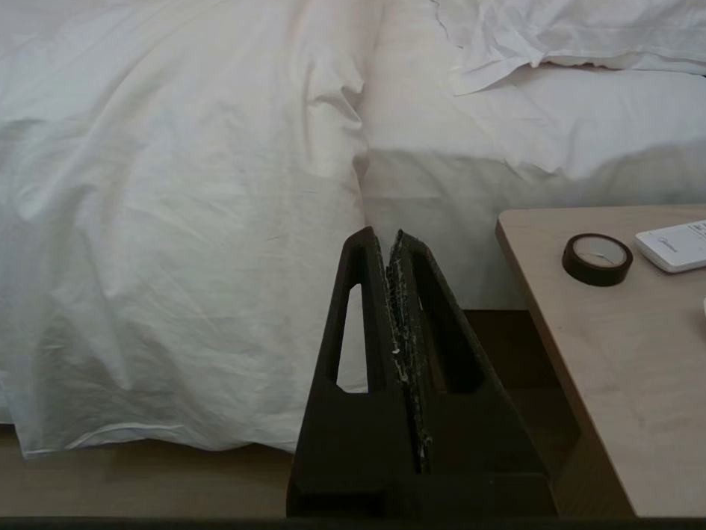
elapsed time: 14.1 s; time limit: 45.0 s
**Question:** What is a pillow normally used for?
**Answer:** It is used to support the head while resting or sleeping.

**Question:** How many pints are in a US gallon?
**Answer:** There are 8 pints in a US gallon.

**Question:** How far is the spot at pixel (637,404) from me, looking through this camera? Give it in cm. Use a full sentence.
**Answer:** The distance between the lens and the spot at pixel (637,404) is 33.0 centimeters.

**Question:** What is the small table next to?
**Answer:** The small table is next to the bed.

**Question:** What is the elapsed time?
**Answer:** 14.1 s

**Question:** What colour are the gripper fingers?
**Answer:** Black

